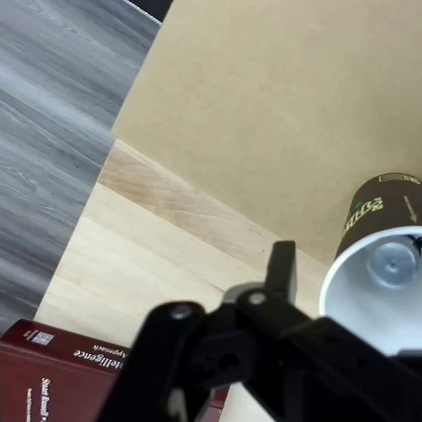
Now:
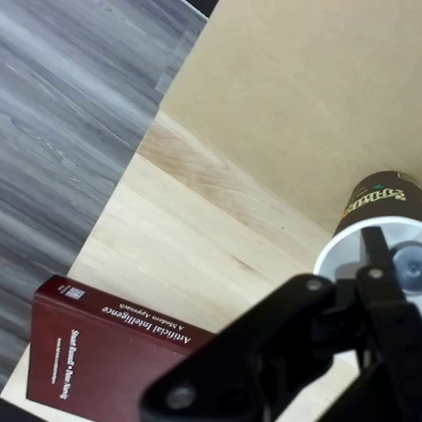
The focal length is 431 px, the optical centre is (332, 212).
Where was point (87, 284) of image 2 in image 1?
[56, 326]
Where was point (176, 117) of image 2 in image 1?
[130, 142]
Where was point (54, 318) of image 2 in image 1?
[21, 368]
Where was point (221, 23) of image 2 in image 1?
[172, 37]
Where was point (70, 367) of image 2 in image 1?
[44, 418]
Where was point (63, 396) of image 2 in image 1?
out of view
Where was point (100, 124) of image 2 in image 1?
[73, 149]
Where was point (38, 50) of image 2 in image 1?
[2, 77]
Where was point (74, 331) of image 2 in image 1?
[45, 380]
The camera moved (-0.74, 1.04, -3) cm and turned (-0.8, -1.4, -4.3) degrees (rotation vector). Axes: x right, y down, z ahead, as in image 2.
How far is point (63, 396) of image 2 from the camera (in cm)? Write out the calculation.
Same point in image 1: out of view, so can't triangulate
Depth by eye ~ 56.6 cm
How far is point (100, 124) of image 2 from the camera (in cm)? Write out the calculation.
Same point in image 1: (73, 149)
Lens distortion: small
Corrected for the turn = (73, 149) rotated by (0.8, 1.4, 4.3) degrees = (92, 125)
Disparity in x = 92 - 100 = -8 px, too small to triangulate
Depth by eye ~ 133.6 cm
